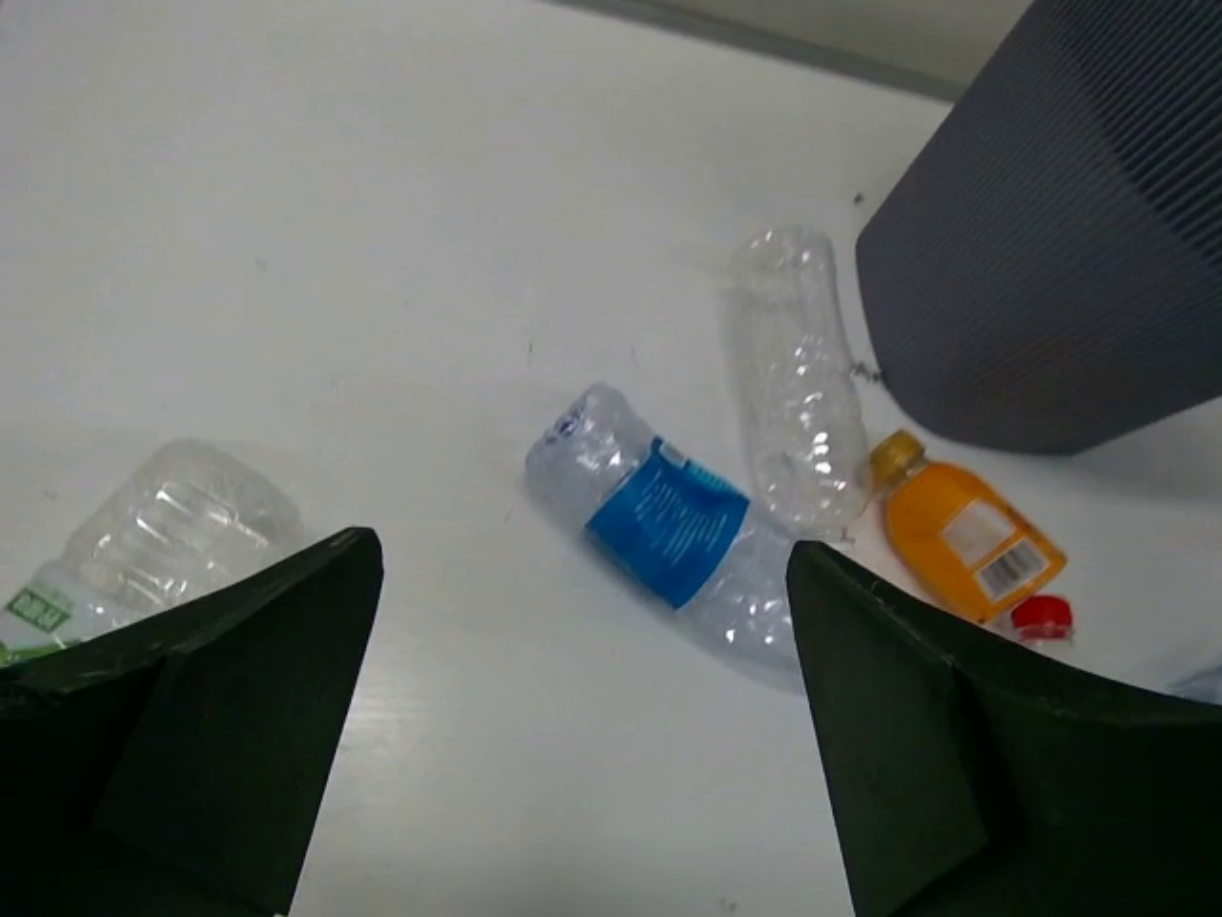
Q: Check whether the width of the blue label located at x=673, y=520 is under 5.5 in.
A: yes
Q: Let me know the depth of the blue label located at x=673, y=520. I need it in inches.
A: Depth: 14.2 in.
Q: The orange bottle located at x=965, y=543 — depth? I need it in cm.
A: Its depth is about 41.4 cm.
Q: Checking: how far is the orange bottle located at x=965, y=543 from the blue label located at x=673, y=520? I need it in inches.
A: They're about 6.9 in apart.
